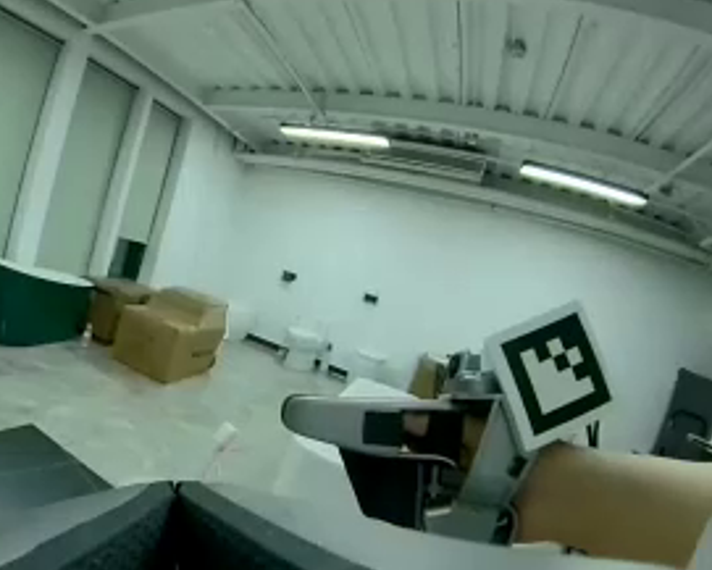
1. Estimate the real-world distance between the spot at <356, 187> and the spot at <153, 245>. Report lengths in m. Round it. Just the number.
2.89
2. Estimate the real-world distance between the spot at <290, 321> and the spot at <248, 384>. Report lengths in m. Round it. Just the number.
2.00
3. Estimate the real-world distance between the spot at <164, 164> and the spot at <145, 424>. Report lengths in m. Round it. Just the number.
3.63
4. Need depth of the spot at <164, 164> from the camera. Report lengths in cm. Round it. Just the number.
452
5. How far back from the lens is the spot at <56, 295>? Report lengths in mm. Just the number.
2469
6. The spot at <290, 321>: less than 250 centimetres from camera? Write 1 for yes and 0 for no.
0
